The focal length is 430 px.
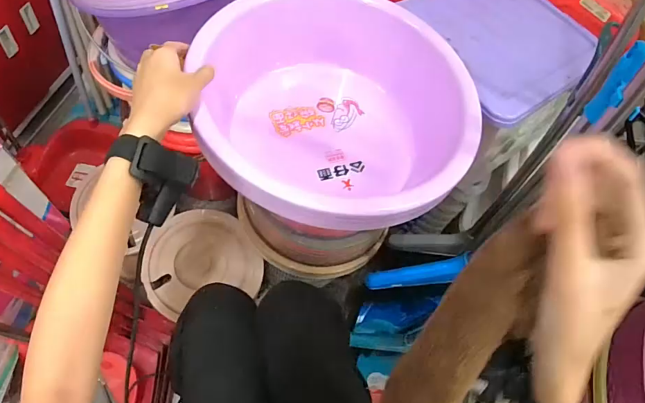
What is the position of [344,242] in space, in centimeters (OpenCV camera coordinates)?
(3.5, 6.4, 67.5)

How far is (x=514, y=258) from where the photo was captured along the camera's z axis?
218 millimetres

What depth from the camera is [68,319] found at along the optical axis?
0.25 meters

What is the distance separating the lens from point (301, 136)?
1.759 ft

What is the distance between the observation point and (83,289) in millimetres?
263

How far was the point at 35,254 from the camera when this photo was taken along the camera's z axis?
391mm

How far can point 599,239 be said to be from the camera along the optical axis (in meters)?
0.17

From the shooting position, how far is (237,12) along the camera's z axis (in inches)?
18.15

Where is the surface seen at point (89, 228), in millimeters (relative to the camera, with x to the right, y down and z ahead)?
(-170, 17, 278)

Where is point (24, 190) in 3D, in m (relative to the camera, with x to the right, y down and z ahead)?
(-0.467, -0.031, 0.556)

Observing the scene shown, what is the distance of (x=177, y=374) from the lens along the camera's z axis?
0.51 m

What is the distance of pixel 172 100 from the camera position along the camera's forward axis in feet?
1.10
